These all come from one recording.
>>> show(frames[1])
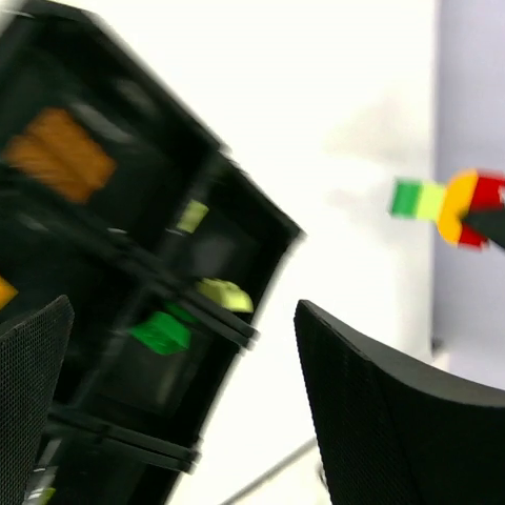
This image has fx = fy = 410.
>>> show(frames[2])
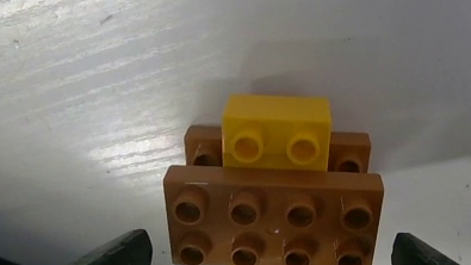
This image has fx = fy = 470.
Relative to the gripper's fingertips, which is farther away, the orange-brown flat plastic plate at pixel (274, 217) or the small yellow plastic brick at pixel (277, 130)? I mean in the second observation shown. The small yellow plastic brick.
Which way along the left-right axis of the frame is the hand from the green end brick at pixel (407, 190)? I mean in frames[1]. Left.
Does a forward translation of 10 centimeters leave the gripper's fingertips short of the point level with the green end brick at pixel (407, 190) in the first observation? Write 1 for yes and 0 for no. 1
